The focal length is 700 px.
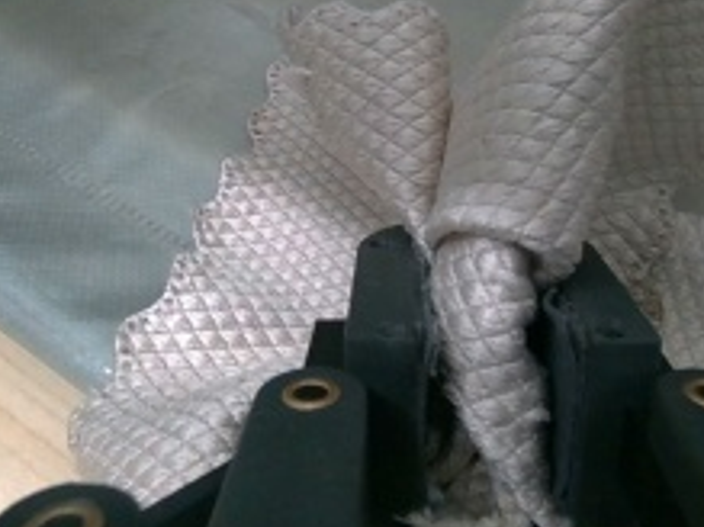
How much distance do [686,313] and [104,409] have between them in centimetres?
8.1

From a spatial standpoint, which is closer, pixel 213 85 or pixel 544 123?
pixel 544 123

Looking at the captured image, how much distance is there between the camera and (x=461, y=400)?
8.2cm

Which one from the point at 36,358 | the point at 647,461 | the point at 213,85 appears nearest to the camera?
the point at 647,461

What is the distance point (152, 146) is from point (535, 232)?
3.56 inches

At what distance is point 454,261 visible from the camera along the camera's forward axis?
8.5 cm

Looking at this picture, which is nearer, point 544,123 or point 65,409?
point 544,123

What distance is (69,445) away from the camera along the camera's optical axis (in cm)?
9.8

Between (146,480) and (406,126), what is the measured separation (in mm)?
59

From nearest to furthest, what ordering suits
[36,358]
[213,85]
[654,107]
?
[654,107] → [36,358] → [213,85]

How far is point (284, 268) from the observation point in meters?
0.109

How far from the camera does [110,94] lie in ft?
0.504

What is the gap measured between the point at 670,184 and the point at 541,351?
0.047 m

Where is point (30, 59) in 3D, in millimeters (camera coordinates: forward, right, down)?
(162, -72, -46)

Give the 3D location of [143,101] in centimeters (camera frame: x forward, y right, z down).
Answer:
(15.2, -4.4, -3.5)

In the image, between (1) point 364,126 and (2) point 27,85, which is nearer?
(1) point 364,126

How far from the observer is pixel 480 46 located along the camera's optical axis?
0.147 meters

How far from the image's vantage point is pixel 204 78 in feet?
0.503

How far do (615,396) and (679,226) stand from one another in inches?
1.80

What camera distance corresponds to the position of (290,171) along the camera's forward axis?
0.408 feet

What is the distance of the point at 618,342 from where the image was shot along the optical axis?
0.229 feet

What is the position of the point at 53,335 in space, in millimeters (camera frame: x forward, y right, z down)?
(125, -51, 12)

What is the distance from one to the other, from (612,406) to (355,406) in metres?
0.027
